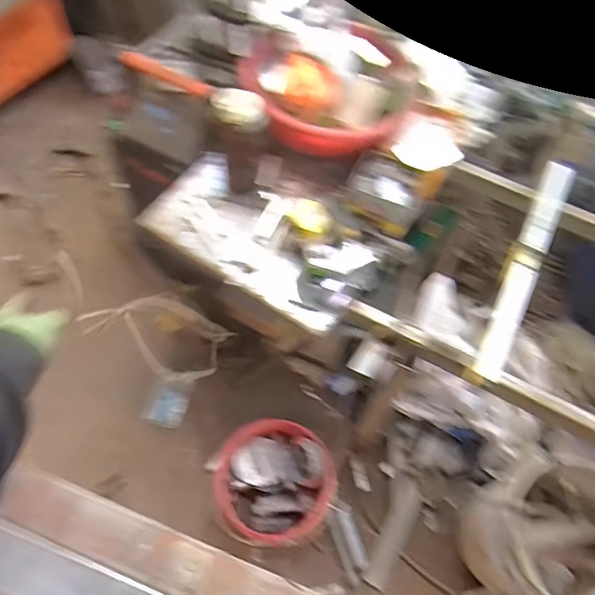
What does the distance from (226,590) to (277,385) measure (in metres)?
0.837

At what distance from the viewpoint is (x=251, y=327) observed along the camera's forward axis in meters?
1.384

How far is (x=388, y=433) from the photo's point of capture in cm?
132.4

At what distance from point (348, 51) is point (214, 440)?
1071mm

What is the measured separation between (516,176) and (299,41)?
899 mm

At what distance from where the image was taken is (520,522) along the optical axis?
0.996 metres

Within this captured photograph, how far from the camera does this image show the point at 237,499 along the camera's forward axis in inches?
47.21

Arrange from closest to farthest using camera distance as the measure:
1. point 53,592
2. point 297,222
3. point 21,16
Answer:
1. point 53,592
2. point 297,222
3. point 21,16

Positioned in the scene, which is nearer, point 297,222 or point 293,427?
point 297,222

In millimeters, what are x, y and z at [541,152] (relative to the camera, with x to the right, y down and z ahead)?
(726, -431, 1494)

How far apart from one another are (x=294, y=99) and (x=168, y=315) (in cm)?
58.9

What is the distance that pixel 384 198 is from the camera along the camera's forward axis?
0.982 m

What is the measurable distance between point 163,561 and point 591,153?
1.326m

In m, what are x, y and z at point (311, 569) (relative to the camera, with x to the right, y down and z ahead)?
(0.034, 0.663, 1.225)

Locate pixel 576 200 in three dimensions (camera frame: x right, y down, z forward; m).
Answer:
(0.747, -0.260, 1.344)

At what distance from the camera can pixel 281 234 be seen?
971 mm

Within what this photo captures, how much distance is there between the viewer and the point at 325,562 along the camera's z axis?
1.231m

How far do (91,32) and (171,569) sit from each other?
2032mm

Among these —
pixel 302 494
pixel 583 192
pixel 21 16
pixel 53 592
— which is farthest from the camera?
pixel 21 16

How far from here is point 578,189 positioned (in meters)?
1.345

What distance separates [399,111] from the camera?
1001 mm

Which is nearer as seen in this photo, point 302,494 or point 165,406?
point 302,494

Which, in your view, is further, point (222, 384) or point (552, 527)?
point (222, 384)
